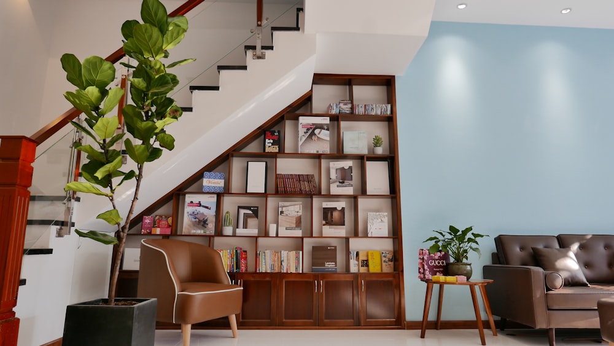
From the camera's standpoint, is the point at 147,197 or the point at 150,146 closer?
the point at 150,146

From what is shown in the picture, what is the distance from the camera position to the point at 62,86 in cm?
484

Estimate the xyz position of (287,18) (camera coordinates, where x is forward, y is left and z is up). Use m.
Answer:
(4.65, 0.23, 1.81)

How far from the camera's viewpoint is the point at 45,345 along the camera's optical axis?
2.93m

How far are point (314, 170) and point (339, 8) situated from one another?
74.1 inches

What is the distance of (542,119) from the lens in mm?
4949

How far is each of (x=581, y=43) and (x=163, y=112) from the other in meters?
5.45

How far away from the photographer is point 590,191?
4.78m

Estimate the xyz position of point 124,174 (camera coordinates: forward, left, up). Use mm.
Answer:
(2197, 1006, -10)

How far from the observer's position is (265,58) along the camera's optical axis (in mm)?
4023

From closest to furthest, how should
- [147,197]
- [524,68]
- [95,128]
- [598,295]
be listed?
[95,128] → [598,295] → [147,197] → [524,68]

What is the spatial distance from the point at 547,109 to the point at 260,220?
3825mm

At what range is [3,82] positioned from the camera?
13.8 feet

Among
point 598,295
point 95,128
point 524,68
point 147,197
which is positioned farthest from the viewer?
point 524,68

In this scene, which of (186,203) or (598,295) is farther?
(186,203)

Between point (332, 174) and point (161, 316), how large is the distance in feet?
7.93

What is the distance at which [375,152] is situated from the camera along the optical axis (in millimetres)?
4746

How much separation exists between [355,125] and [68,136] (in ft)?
10.3

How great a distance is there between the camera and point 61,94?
190 inches

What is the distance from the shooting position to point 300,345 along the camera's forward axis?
3.53 meters

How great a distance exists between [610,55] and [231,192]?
5.15m

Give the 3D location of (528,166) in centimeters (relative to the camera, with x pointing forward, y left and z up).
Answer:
(482, -269, 8)

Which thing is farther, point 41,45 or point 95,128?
point 41,45
